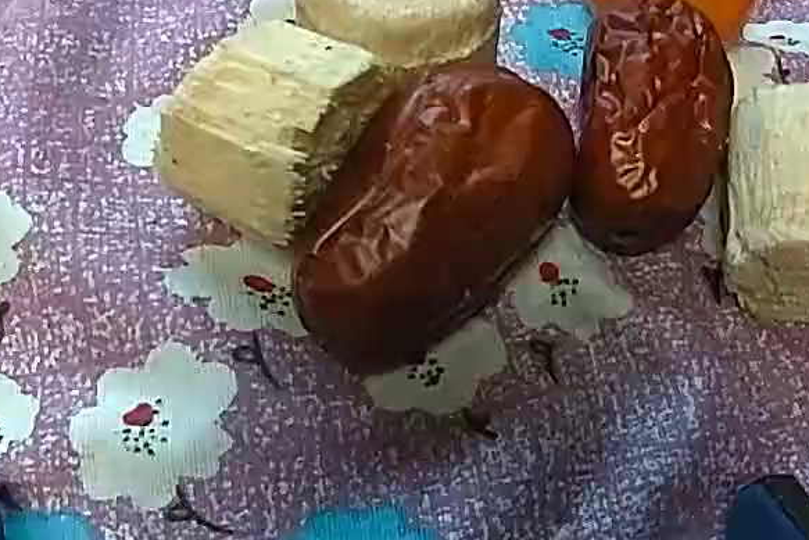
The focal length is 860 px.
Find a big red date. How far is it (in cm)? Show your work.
Position in the image: (447, 190)
Endpoints: (329, 354), (526, 82)
Span in pixels = sqrt((526 - 329)^2 + (354 - 82)^2) = 336 px
Actual span ≈ 4.6 cm
Depth = focal length * actual span / span in pixels = 860 * 4.6 / 336 = 11.8 cm
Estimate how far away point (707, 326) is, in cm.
12.6
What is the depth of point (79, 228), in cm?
13.5
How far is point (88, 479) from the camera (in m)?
0.11
